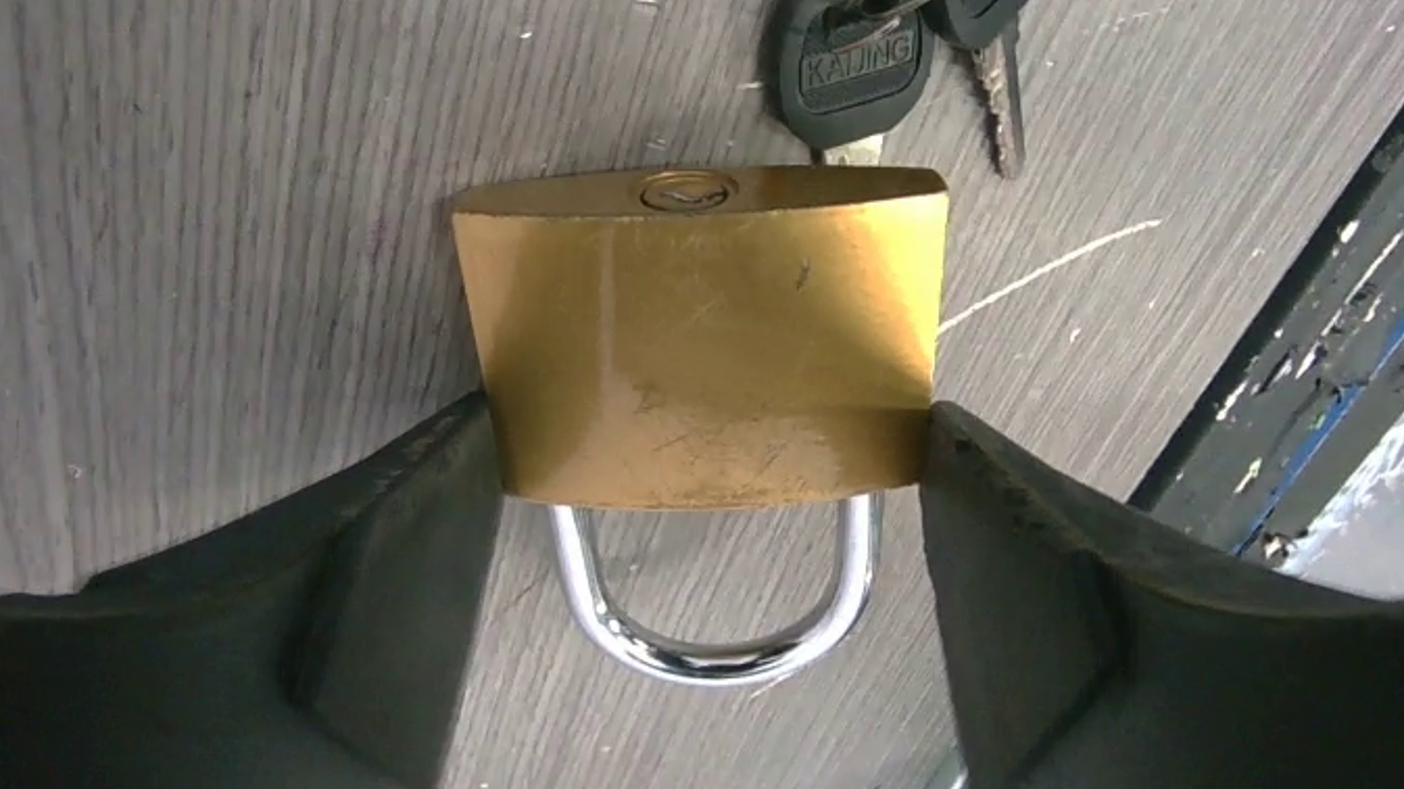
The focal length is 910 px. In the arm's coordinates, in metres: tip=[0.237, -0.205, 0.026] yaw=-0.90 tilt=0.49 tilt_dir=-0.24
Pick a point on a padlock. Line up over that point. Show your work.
Padlock: pixel (697, 335)
Spot straight below the gripper: (699, 416)
Gap right in the picture ~ -0.007 m
Gap up in the picture ~ 0.027 m
Picture right, in the arm's axes = (cos(yaw), sin(yaw)) = (cos(-0.90), sin(-0.90)) = (0.622, -0.783)
Picture up, in the arm's axes = (-sin(yaw), cos(yaw)) = (0.783, 0.622)
Move = gap right * picture right + gap up * picture up = -0.007 * (0.622, -0.783) + 0.027 * (0.783, 0.622) = (0.017, 0.022) m
Target = tip + move = (0.237, -0.205) + (0.017, 0.022) = (0.254, -0.183) m
Length of the move = sqrt(0.017**2 + 0.022**2) = 0.028 m
Lined up before the move (within 0.02 m)? 0.028 >= 0.02, so no
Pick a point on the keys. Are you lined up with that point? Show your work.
Keys: pixel (848, 53)
Spot straight below the gripper: (699, 416)
Gap right in the picture ~ 0.026 m
Gap up in the picture ~ 0.056 m
Picture right, in the arm's axes = (cos(yaw), sin(yaw)) = (cos(-0.90), sin(-0.90)) = (0.622, -0.783)
Picture up, in the arm's axes = (-sin(yaw), cos(yaw)) = (0.783, 0.622)
Move = gap right * picture right + gap up * picture up = 0.026 * (0.622, -0.783) + 0.056 * (0.783, 0.622) = (0.060, 0.014) m
Target = tip + move = (0.237, -0.205) + (0.060, 0.014) = (0.297, -0.191) m
Length of the move = sqrt(0.060**2 + 0.014**2) = 0.062 m
Lined up (within 0.02 m)? 0.062 >= 0.02, so no
